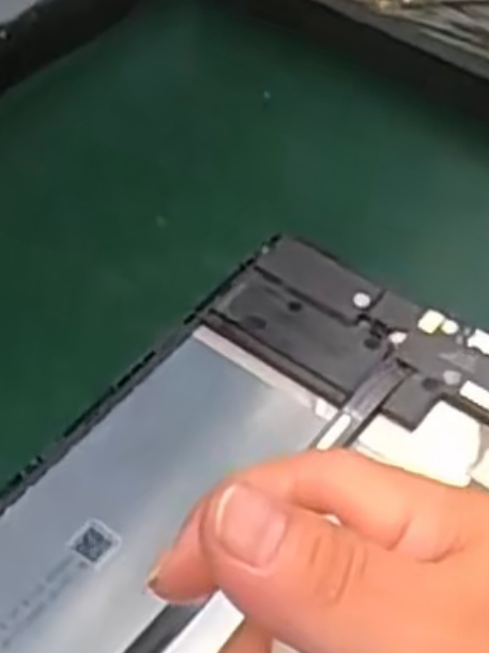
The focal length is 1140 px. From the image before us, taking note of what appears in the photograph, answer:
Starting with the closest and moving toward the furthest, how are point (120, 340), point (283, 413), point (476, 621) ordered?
1. point (476, 621)
2. point (283, 413)
3. point (120, 340)

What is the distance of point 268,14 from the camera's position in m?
0.46

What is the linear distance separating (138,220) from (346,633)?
0.770ft

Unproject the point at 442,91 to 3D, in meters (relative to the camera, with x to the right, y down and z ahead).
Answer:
(0.073, -0.088, 0.430)

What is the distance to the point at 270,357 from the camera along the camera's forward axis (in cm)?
33.2

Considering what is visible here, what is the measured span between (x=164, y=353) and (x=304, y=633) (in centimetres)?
14.4

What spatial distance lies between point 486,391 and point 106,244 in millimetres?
150

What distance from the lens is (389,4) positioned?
0.46 meters

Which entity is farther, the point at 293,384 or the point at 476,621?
the point at 293,384

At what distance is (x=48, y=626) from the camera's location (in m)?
0.28

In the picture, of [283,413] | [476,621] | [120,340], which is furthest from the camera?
[120,340]

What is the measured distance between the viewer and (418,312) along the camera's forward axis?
33.7cm

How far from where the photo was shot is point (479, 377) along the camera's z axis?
323 millimetres

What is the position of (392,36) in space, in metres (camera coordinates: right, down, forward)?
(0.057, -0.112, 0.443)

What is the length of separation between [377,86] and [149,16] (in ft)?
0.32

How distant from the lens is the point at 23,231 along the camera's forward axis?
16.15 inches

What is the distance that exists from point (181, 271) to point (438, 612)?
215mm

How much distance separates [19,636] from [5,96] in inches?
9.57

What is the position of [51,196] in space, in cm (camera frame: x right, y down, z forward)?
(-7.2, -4.8, 41.7)

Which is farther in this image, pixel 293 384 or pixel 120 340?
pixel 120 340

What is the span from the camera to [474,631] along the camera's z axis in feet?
0.65

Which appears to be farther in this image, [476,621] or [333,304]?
[333,304]

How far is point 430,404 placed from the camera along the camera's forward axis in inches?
12.55
